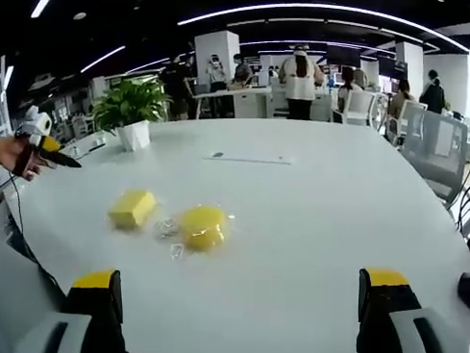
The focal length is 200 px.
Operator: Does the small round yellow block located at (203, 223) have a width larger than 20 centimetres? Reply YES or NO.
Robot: NO
